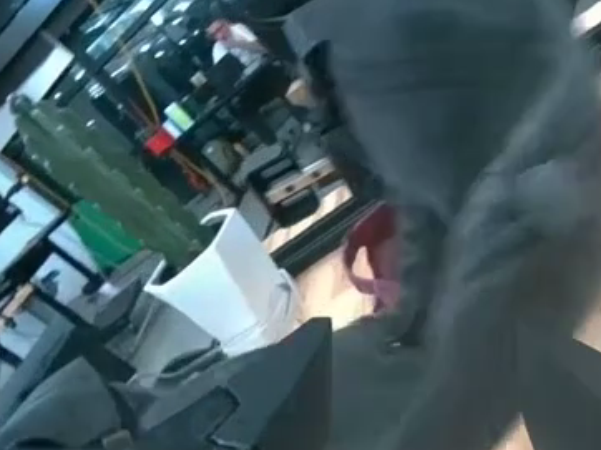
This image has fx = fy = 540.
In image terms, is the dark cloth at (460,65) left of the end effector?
No.

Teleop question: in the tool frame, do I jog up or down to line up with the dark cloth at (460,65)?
Up.

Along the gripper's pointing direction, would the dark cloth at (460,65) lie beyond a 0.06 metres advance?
Yes.

